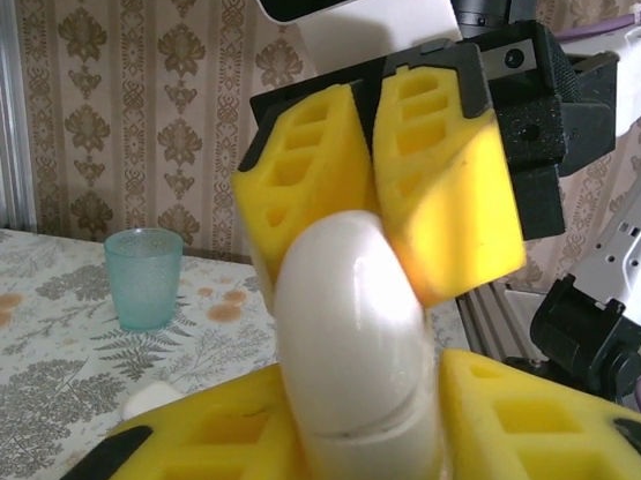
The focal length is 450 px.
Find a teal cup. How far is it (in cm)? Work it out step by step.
Pixel: (140, 284)
Endpoints: (143, 229), (143, 330)
Apparent size = 330 - 229 = 101 px
True size ≈ 11.4 cm
Depth = focal length * true size / apparent size = 450 * 11.4 / 101 = 50.8 cm
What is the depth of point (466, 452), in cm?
6.2
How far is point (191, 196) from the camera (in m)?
0.706
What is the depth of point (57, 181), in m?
0.705
